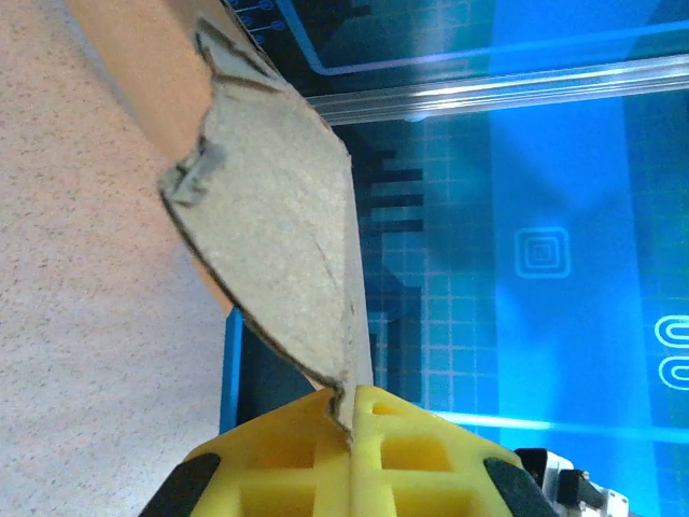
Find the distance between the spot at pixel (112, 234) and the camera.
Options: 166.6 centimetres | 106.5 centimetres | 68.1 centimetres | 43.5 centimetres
43.5 centimetres

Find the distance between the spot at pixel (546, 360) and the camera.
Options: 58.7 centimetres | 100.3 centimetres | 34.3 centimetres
58.7 centimetres

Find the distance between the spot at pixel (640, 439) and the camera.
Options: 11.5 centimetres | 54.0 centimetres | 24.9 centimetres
54.0 centimetres

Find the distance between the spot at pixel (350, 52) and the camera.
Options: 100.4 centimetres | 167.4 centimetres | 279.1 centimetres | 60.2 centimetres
60.2 centimetres

